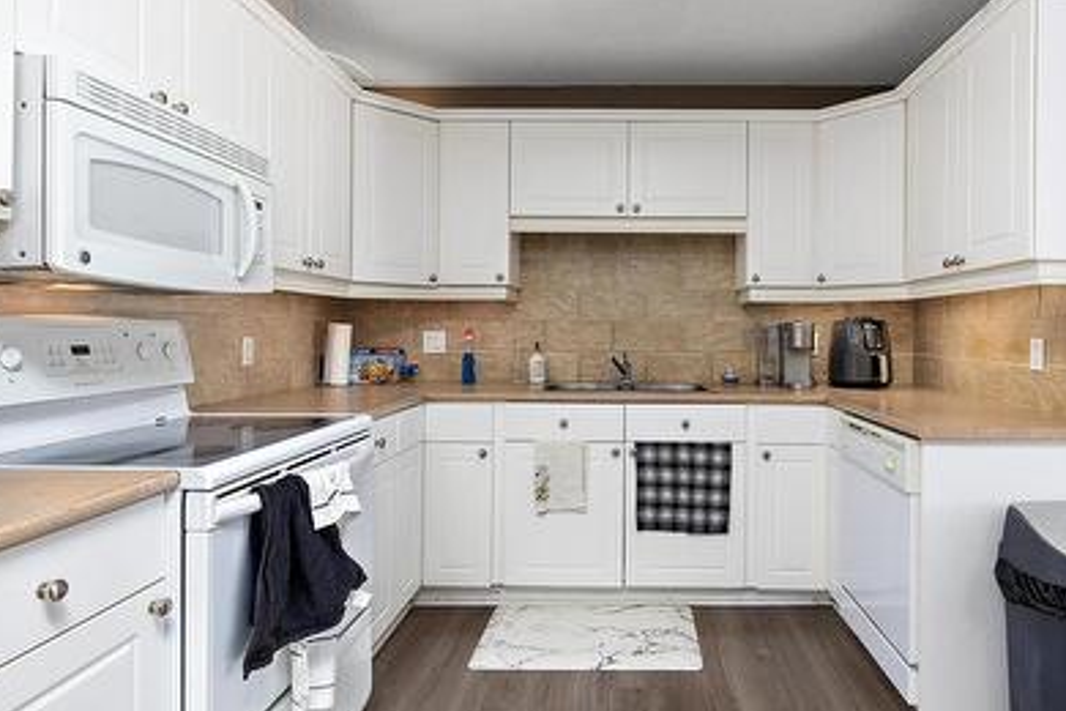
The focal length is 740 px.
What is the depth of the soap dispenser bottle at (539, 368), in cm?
368.6
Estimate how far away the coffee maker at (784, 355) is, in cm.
359.1
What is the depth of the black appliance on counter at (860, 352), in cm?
345.5
